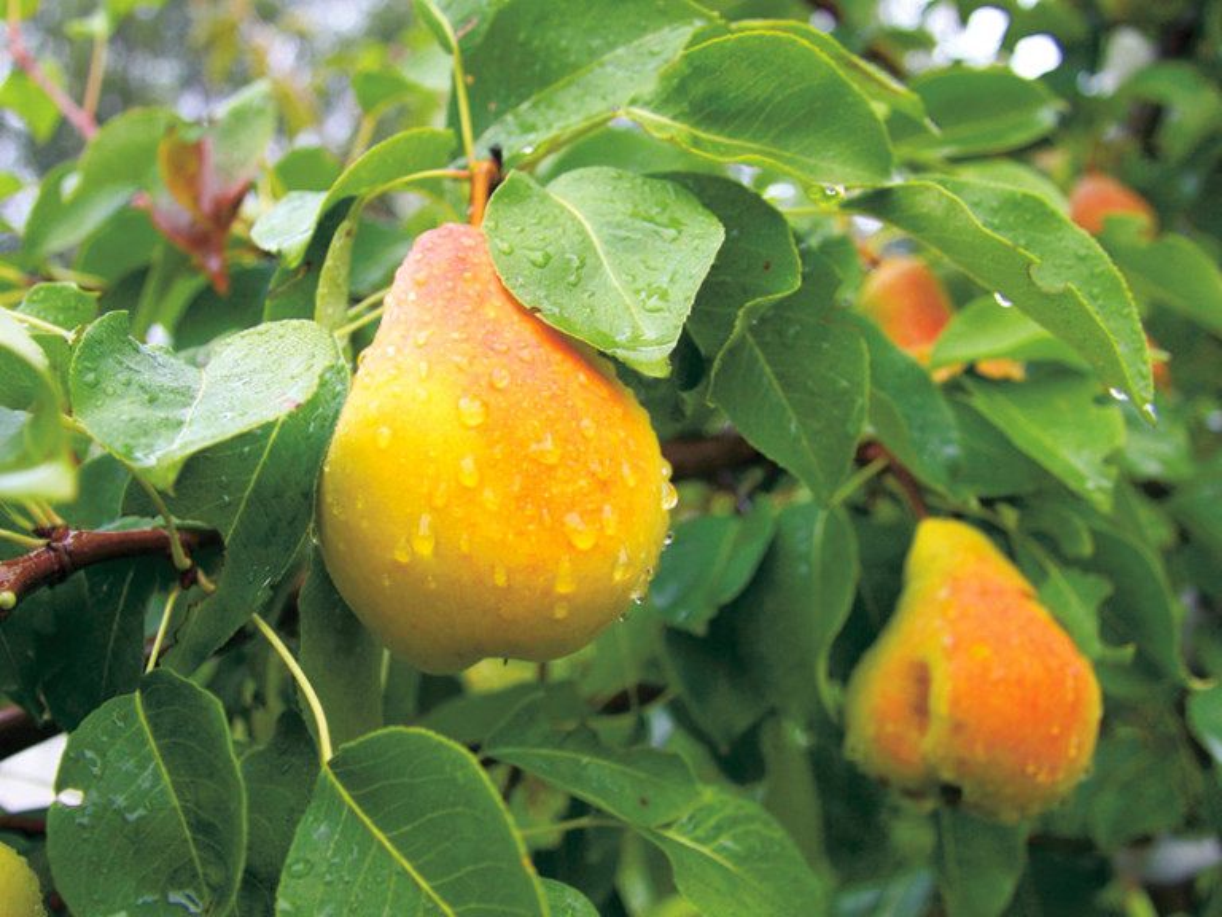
**Question:** Is the pear at (487, 473)'s width under 3 centimetres?
**Answer:** No

**Question:** In the actual world, the green leaf at (1027, 265) is how far from the pear at (487, 473) (cm)? A rough figure will do.
**Answer:** 13

